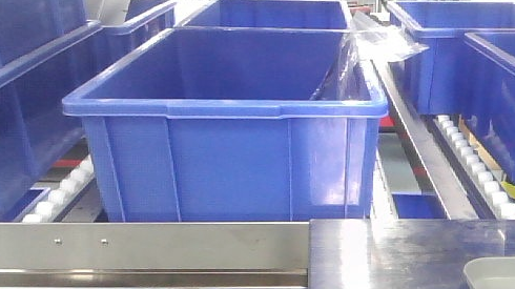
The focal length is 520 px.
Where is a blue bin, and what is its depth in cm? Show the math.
Position in the image: (205, 128)
Opposite edges: (84, 124), (377, 124)
Size in pixels = 377 − 84 = 293 px
Actual size ≈ 31.9 cm
Depth = focal length × actual size / size in pixels = 520 × 31.9 / 293 = 56.6 cm
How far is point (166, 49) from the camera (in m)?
0.921
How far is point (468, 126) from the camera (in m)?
0.985
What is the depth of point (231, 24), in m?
1.388
